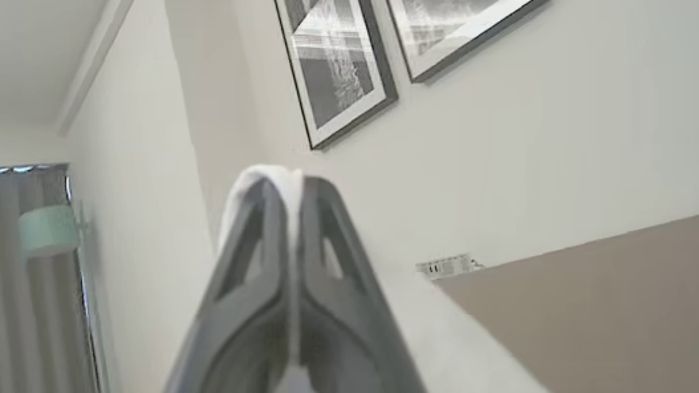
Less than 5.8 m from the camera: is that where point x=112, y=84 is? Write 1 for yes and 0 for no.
1
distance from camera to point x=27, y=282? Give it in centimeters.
353.9 cm
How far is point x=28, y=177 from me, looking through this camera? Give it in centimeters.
370.4 cm
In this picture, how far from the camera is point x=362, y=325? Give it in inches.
3.0 in
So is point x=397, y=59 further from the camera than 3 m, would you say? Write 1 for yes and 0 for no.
0
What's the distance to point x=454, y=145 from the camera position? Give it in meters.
1.568 m
